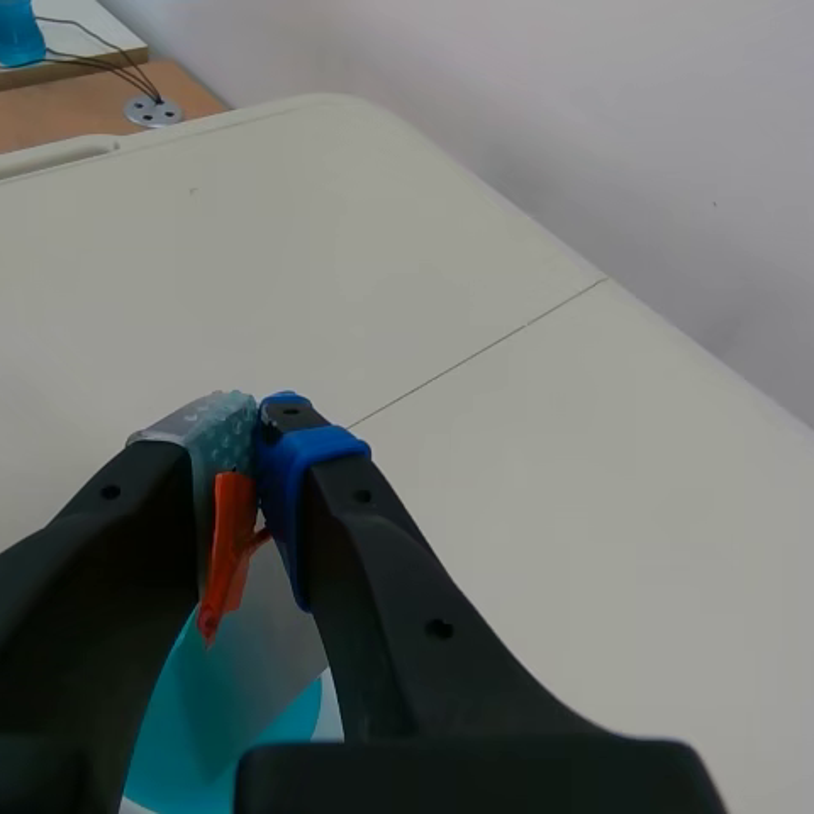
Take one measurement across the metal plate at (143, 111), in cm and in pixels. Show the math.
True span ≈ 7.6 cm
Opposite edges: (124, 107), (183, 116)
Span in pixels = √((183 − 124)² + (116 − 107)²) = 60 px
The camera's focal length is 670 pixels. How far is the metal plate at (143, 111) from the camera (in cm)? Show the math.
Depth = focal length × true span ÷ span in pixels = 670 × 7.6 ÷ 60 = 84.9 cm
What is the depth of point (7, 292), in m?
0.349
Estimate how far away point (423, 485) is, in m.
0.318
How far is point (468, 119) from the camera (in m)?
0.630
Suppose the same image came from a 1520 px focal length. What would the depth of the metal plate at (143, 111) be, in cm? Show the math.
Depth = focal length × true span ÷ span in pixels = 1520 × 7.6 ÷ 60 = 192.5 cm
